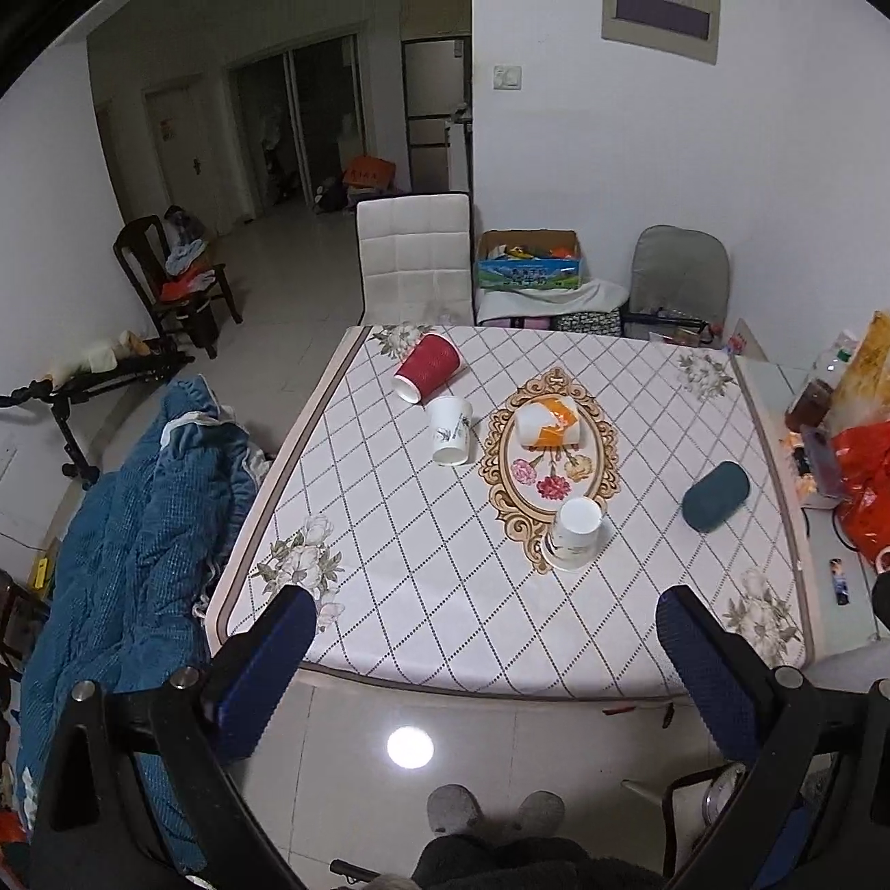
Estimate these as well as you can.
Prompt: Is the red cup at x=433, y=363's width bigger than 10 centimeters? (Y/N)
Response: N.

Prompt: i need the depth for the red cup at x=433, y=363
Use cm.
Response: 75.6 centimeters.

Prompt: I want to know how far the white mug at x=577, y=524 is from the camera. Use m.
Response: 0.515 meters.

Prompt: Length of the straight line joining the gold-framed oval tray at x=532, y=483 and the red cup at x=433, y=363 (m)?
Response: 0.288 meters.

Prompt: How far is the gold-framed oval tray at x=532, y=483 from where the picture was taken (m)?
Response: 0.685 meters.

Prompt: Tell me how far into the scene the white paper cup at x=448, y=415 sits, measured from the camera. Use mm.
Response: 702 millimeters.

